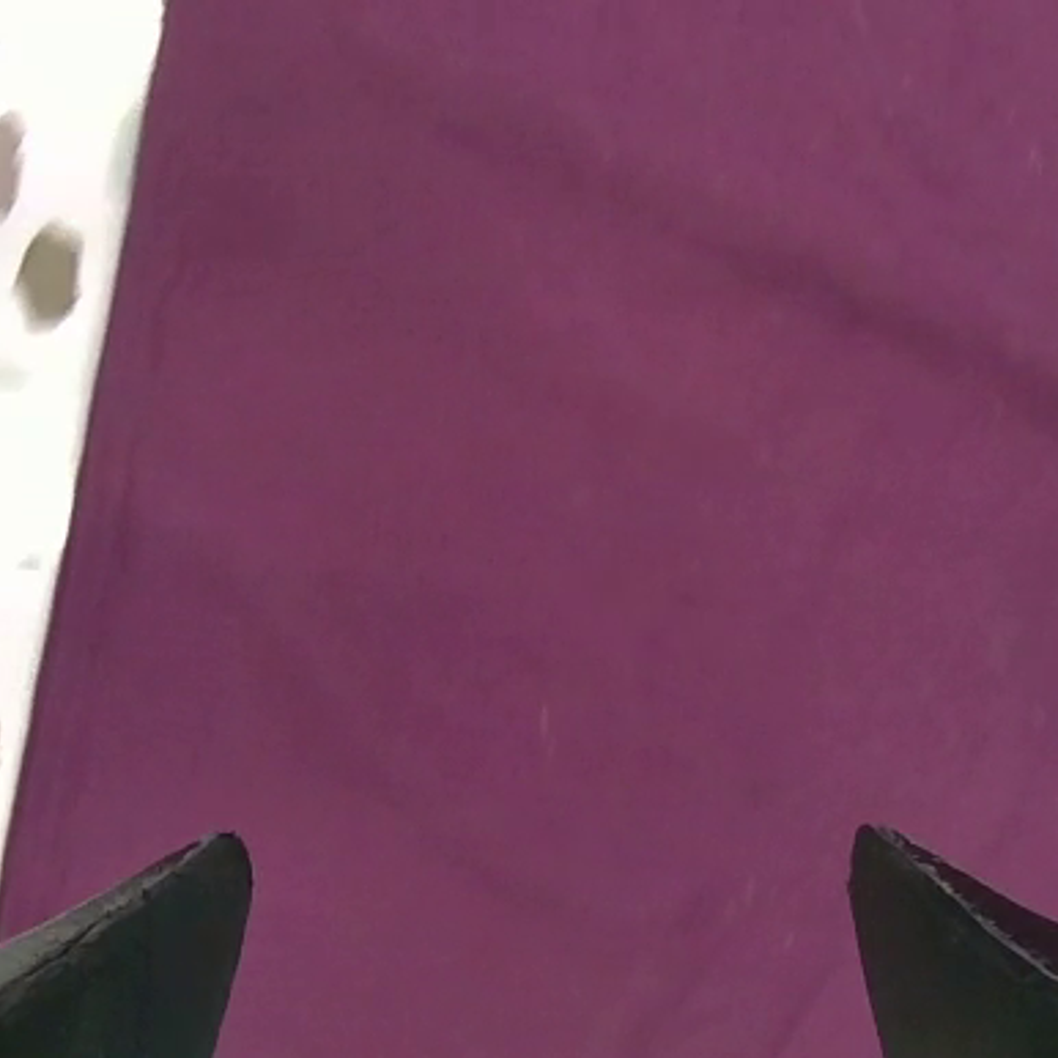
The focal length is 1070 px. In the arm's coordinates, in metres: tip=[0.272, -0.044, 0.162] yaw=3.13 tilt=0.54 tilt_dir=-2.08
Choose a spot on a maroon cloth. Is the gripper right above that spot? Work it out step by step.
Maroon cloth: at (681, 439)
Going straight down, the gripper lands at: (416, 559)
Offset right in the image: about 0.072 m
Offset up in the image: about 0.028 m
Image right, in the arm's axes = (cos(yaw), sin(yaw)) = (cos(3.13), sin(3.13)) = (-1.000, 0.012)
Image up, in the arm's axes = (-sin(yaw), cos(yaw)) = (-0.012, -1.000)
Move = offset right * image right + offset up * image up = 0.072 * (-1.000, 0.012) + 0.028 * (-0.012, -1.000) = (-0.072, -0.027) m
New position = tip + move = (0.272, -0.044) + (-0.072, -0.027) = (0.200, -0.071) m
Distance to move = sqrt((-0.072)^2 + (-0.027)^2) = 0.077 m
Lined up (within 0.02 m)? 0.077 >= 0.02, so no
